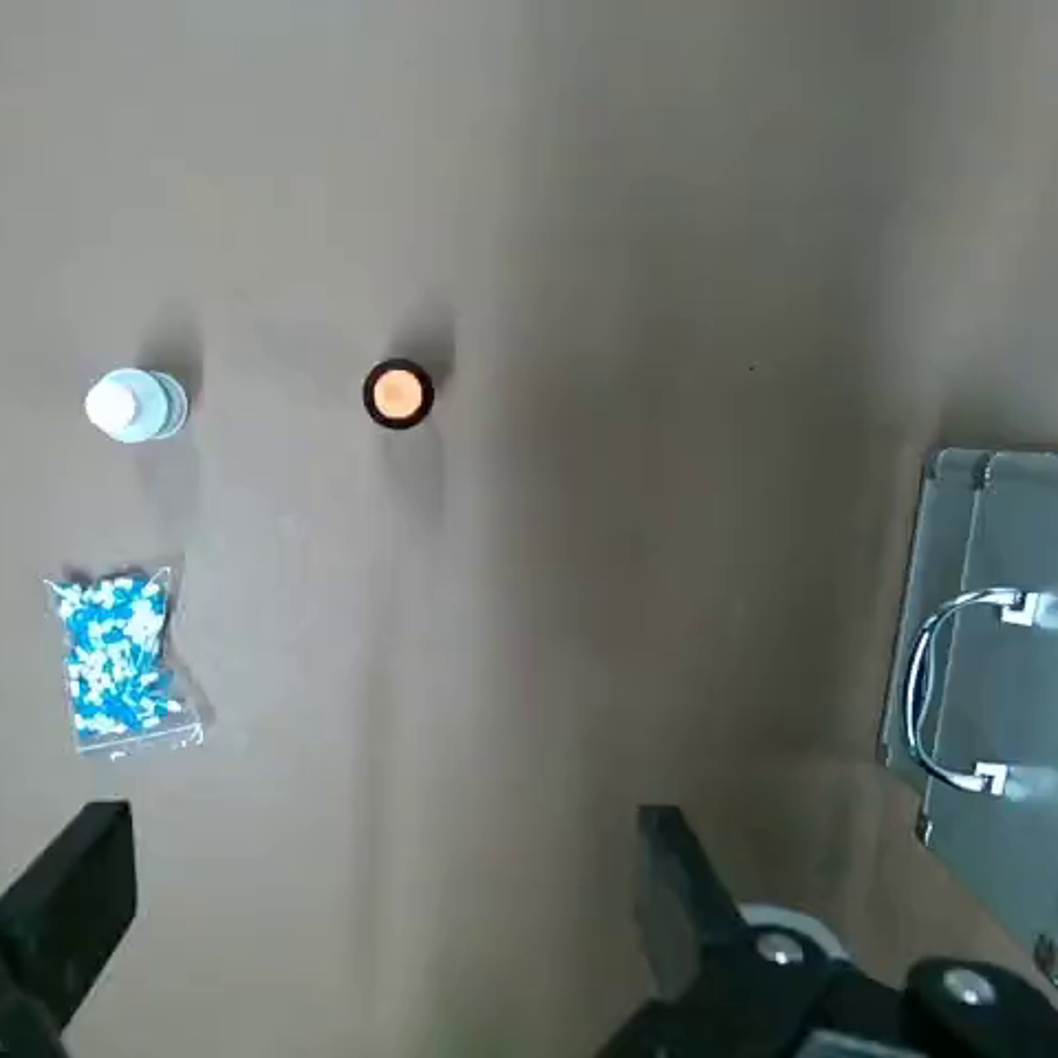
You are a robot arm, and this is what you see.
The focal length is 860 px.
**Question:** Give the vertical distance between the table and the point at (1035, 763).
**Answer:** Around 21.9 centimeters.

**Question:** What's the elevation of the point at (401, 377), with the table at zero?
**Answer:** Around 9.6 centimeters.

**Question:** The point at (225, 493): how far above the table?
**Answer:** Around 0.0 centimeters.

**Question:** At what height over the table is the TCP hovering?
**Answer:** Around 46.5 centimeters.

